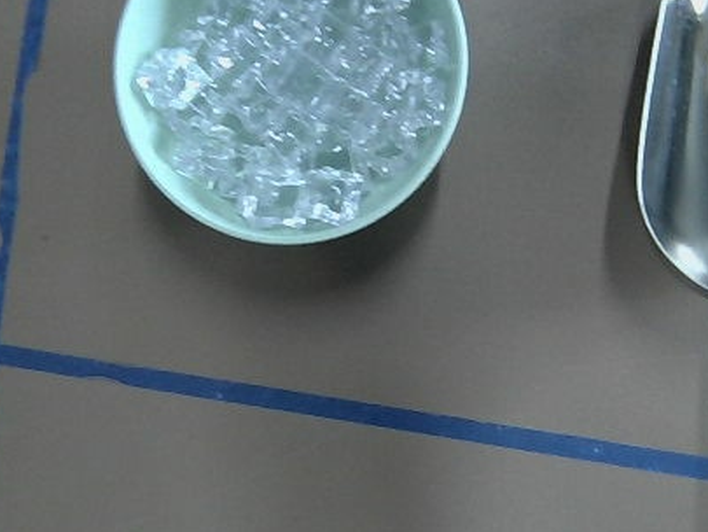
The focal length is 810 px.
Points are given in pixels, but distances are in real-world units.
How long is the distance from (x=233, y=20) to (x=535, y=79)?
13.2 centimetres

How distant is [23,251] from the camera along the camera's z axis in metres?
0.380

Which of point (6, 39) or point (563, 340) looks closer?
point (563, 340)

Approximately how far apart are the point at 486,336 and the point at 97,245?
0.183 metres

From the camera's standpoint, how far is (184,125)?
0.328 m

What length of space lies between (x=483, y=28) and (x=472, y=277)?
0.360 ft

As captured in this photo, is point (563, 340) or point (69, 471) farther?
point (69, 471)

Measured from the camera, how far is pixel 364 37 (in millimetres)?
324

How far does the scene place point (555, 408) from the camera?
356mm

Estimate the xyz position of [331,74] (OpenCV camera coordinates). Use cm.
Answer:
(-0.9, -7.7, 32.5)

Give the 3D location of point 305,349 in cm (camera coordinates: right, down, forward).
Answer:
(-2.2, 3.8, 36.7)

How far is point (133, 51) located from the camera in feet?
1.047

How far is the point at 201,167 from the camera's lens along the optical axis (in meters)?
0.327

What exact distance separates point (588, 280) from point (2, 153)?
0.900ft

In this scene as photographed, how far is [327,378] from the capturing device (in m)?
0.366

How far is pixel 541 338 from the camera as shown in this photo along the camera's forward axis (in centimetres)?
35.6

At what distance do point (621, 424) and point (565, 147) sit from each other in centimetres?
12.4

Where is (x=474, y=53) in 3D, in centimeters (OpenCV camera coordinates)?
(5.3, -9.4, 35.7)

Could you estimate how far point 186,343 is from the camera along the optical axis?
37.3 cm

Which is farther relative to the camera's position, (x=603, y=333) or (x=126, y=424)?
(x=126, y=424)

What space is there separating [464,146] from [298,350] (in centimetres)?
11.8
